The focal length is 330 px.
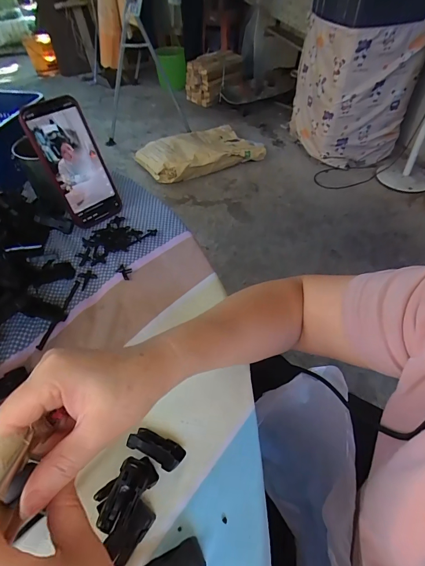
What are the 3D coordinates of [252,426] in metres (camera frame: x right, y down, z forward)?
(0.036, 0.129, 0.294)

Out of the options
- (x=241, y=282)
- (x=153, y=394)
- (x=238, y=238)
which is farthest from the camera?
(x=238, y=238)

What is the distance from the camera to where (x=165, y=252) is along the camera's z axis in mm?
438

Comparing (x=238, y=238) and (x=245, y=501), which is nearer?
(x=245, y=501)

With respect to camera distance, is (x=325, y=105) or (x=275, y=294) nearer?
(x=275, y=294)

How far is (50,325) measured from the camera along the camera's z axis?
1.184 ft

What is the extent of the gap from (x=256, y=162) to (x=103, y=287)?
81.16 inches

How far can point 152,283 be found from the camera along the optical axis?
15.98 inches

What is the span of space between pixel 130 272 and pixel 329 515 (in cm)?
35.1

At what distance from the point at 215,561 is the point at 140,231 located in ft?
1.230

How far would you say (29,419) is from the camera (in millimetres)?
187

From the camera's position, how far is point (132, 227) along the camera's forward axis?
18.96 inches

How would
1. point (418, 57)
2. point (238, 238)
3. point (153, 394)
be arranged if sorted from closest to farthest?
point (153, 394)
point (238, 238)
point (418, 57)

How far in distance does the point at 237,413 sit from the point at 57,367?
174mm

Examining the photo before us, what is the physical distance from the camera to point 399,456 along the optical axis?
0.245 metres

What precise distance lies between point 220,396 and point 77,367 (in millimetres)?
153

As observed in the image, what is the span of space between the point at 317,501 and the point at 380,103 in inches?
91.05

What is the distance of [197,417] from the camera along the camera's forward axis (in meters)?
0.297

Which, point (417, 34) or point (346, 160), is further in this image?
point (346, 160)

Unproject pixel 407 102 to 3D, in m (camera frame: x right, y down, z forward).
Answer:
(1.253, -1.160, 2.108)

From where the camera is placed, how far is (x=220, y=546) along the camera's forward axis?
0.235 meters

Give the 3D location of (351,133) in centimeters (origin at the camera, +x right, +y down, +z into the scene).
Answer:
(90.2, -96.6, 212.3)

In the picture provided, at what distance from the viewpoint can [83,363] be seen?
0.659 ft
